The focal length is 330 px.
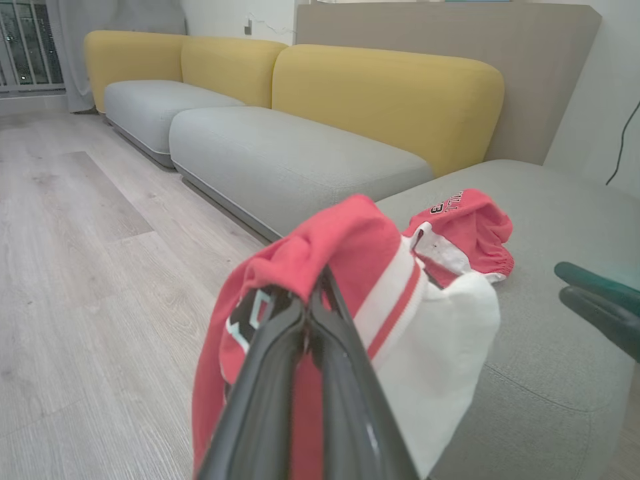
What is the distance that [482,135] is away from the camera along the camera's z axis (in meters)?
1.250

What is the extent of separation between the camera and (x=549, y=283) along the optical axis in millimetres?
529

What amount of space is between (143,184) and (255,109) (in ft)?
2.221

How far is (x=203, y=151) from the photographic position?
4.499 feet

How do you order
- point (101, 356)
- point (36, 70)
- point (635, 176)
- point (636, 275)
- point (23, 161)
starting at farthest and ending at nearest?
point (36, 70) → point (23, 161) → point (635, 176) → point (101, 356) → point (636, 275)

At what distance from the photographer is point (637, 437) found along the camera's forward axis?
2.329 feet

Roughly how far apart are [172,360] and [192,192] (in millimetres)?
993

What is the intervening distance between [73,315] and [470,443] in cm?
95.7

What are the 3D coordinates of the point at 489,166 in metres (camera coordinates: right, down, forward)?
(0.590, -0.259, 1.137)

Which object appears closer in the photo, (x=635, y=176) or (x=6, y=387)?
(x=6, y=387)

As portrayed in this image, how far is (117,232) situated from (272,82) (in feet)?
3.955

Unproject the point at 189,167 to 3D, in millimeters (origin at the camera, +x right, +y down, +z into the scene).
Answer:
(-609, -339, 1501)

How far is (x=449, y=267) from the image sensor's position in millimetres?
474

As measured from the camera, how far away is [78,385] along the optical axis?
27.04 inches

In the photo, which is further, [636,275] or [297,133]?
[297,133]

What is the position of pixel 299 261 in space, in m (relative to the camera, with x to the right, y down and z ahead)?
(-0.006, 0.006, 0.098)

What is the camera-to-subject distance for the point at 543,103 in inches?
46.29

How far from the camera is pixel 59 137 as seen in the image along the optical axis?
7.021 ft

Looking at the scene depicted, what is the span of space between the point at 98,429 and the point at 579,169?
1.749 meters

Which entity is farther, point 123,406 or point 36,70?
point 36,70

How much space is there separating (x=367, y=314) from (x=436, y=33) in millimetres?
1666

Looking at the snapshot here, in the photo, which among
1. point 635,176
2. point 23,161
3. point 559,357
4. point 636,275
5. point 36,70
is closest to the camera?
point 559,357

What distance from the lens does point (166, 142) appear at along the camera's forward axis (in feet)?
5.495
